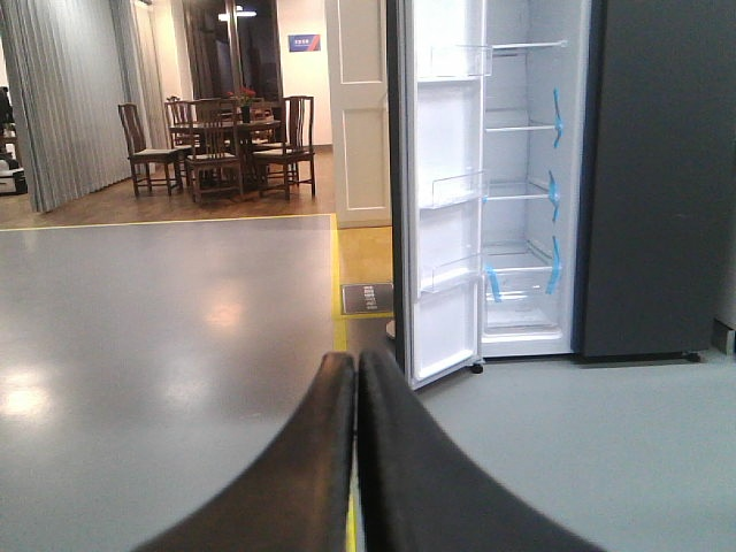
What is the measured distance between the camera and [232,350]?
2.348 m

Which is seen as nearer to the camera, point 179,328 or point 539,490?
point 539,490

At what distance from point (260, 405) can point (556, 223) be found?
4.117 ft

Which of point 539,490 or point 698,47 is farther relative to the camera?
point 698,47

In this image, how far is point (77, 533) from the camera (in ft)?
4.539

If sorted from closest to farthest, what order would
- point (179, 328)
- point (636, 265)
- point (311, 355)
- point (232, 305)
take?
1. point (636, 265)
2. point (311, 355)
3. point (179, 328)
4. point (232, 305)

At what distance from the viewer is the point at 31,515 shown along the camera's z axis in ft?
4.765

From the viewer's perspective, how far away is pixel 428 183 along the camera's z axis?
1720 mm

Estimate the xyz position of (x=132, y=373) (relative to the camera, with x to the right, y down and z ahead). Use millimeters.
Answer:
(-854, 477, 2195)

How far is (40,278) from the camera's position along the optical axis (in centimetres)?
348.9

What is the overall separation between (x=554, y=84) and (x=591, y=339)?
929mm

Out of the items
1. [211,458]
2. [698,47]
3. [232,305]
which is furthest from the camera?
[232,305]

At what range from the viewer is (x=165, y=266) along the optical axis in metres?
3.630

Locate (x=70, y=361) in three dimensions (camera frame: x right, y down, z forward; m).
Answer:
(-1.158, 0.460, 2.333)

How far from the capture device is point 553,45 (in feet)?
6.680

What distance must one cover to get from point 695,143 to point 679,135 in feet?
0.209

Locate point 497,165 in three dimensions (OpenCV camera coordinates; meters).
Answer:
(0.599, -0.354, 2.410)

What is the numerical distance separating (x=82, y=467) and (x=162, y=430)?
244 millimetres

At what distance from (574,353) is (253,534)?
2275 millimetres

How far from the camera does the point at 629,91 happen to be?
5.998ft

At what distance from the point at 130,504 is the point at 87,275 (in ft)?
7.728

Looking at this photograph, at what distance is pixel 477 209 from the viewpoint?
185.8 centimetres

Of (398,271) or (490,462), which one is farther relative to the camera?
(398,271)
